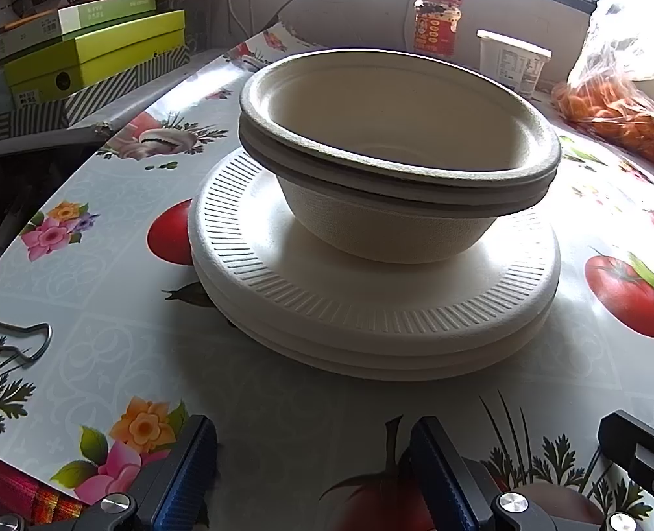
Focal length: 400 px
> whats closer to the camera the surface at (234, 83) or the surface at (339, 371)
the surface at (339, 371)
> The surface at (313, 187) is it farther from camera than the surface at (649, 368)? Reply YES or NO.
NO
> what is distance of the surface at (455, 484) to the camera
about 7.8 cm
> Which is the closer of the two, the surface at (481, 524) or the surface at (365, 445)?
the surface at (481, 524)
